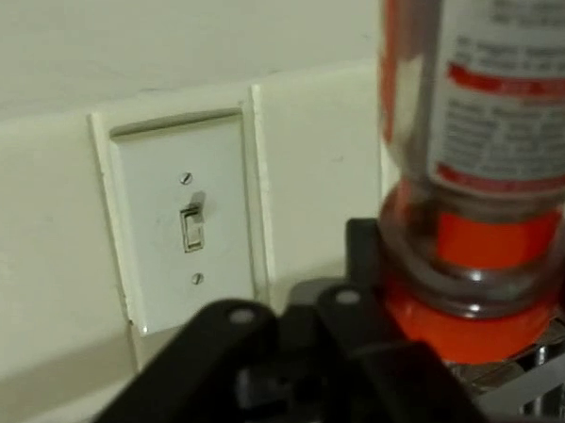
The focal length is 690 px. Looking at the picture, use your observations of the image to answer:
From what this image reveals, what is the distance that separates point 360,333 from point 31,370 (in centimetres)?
28.3

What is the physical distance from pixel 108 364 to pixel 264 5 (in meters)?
0.203

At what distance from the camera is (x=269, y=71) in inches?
13.75

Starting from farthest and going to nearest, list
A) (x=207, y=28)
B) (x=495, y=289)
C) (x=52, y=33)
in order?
(x=207, y=28), (x=52, y=33), (x=495, y=289)

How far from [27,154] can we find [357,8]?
0.580 ft

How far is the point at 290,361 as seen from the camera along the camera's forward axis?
0.385ft

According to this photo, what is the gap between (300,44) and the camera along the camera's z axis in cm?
35.0

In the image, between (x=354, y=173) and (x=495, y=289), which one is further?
(x=354, y=173)

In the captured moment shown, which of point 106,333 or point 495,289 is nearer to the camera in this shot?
point 495,289

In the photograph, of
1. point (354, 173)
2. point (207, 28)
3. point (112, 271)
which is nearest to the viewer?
point (207, 28)

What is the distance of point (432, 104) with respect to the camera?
0.106 meters

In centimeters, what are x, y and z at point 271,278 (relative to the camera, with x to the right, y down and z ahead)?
(-0.6, 3.9, 40.9)

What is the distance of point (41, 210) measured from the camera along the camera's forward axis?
1.074 ft

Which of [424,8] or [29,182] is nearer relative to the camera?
[424,8]

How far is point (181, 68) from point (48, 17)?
6.2 cm

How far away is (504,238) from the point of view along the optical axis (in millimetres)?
123

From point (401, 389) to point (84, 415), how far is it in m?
0.322

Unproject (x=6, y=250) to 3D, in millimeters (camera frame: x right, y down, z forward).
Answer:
(-124, 17, 326)

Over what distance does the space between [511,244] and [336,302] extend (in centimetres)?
3.4

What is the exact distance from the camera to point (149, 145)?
1.117ft

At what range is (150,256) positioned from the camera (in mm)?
364

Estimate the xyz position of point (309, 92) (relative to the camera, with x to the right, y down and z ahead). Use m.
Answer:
(0.015, -0.064, 0.369)

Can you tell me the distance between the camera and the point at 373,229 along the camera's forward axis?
15.4cm
